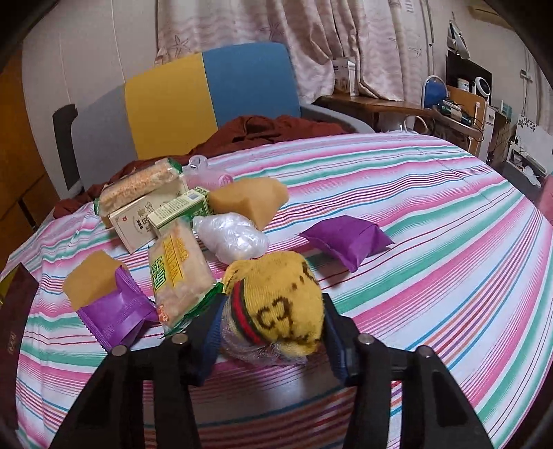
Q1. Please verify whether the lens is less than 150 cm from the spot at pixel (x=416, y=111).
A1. yes

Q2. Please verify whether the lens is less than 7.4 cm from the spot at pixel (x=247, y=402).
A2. no

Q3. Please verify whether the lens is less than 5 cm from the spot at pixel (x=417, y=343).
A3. no

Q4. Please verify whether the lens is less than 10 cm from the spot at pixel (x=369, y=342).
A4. yes

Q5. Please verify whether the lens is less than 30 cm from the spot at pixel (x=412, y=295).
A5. yes

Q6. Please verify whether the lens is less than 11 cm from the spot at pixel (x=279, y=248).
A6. no

